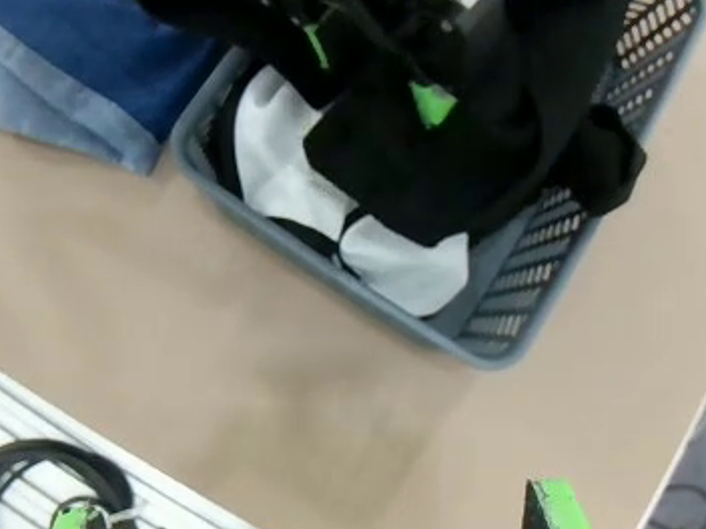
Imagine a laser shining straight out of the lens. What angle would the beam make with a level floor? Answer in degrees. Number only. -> 80
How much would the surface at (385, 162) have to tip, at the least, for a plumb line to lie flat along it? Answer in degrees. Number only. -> 50
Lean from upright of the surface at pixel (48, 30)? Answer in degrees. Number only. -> 64
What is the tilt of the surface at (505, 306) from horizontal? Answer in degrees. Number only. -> 87
